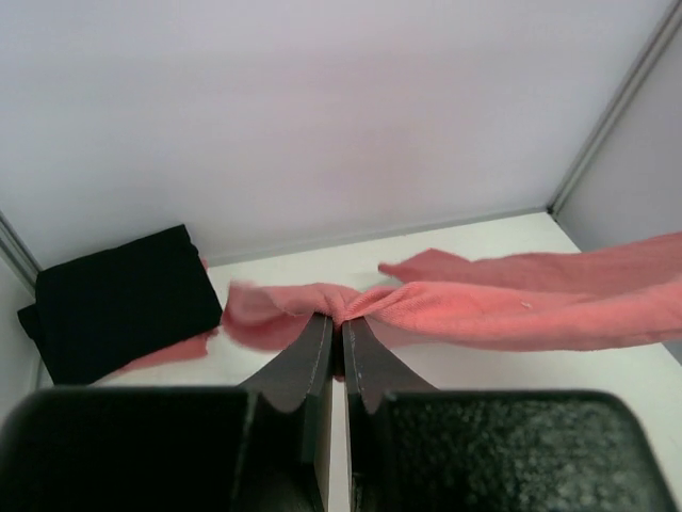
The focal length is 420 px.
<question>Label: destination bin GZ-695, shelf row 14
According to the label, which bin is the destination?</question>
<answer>GZ-695</answer>
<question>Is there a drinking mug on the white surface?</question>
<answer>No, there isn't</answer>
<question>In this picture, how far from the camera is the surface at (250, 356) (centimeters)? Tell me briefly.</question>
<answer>Around 73.0 cm.</answer>
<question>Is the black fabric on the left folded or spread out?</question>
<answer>Folded</answer>
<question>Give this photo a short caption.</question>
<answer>Gripper lifting pinkish-red fabric</answer>
